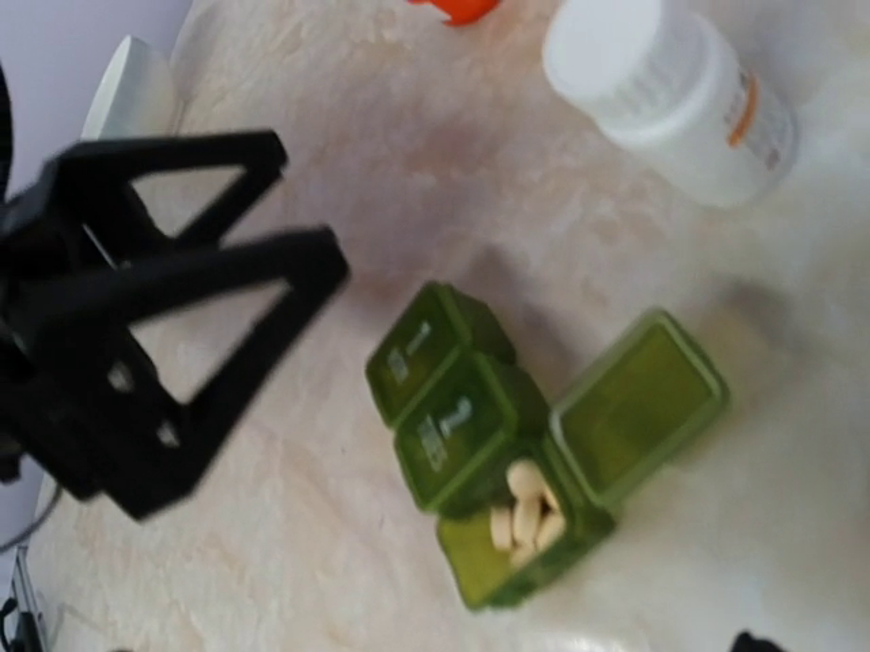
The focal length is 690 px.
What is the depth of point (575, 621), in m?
0.164
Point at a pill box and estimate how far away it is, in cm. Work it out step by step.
Pixel: (445, 322)
Endpoints: (367, 379), (491, 311)
Apparent span = √((491 - 367)² + (379 - 311)²) = 141 px
Real span ≈ 4.3 cm
Depth = focal length × real span / apparent span = 690 × 4.3 / 141 = 21.0 cm
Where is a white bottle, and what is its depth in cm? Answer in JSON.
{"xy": [645, 67], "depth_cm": 11.8}
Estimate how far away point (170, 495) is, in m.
0.174
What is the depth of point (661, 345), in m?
0.146
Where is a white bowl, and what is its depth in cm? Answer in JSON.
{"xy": [137, 105], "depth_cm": 51.1}
